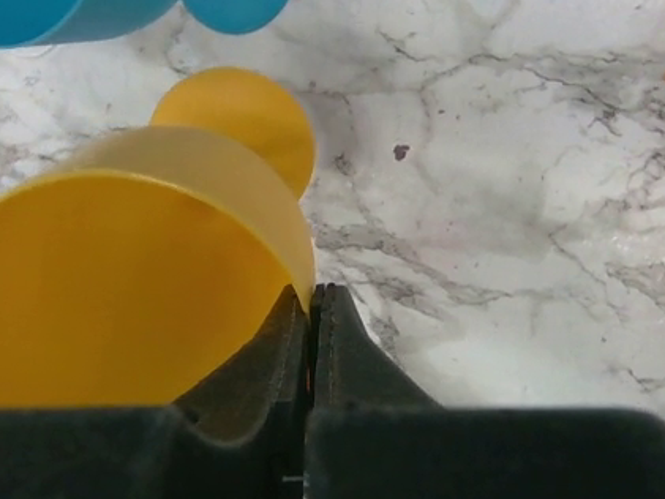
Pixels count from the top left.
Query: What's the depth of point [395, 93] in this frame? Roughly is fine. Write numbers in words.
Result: Thirty-two centimetres
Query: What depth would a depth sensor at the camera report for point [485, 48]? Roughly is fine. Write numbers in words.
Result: Thirty centimetres
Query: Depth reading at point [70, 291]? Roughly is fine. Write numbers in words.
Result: Seventeen centimetres
